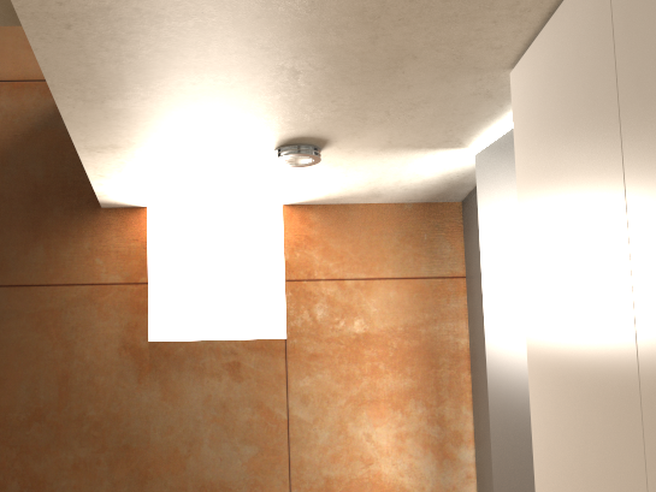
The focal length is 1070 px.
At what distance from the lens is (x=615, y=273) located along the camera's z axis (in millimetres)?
2424

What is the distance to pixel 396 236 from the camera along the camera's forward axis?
4.79 meters

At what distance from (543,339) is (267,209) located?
213cm

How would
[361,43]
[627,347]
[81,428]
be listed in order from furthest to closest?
[81,428] → [361,43] → [627,347]

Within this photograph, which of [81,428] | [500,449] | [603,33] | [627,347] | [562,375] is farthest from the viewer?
[81,428]

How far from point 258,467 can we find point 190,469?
0.29 m

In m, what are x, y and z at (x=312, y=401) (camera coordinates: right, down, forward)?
(-0.07, 0.67, 4.60)

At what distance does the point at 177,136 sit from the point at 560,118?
1469 millimetres

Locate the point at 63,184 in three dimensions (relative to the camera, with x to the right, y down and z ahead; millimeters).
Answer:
(-1170, -272, 4685)

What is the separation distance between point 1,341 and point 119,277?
58cm

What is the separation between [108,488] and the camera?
4428 mm

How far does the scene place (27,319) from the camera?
4.54 m

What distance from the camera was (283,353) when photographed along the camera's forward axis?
15.2 feet

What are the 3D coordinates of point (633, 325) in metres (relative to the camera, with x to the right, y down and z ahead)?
(0.65, 0.17, 2.32)

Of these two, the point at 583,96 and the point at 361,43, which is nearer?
the point at 583,96

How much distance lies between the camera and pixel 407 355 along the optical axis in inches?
184

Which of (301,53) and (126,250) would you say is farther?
(126,250)

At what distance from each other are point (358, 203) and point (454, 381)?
895mm

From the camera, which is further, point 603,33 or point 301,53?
point 301,53

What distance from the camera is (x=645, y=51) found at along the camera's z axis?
7.44 ft

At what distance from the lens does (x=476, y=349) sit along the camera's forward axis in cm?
459

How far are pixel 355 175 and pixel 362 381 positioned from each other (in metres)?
0.92

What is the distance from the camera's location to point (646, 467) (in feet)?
7.37
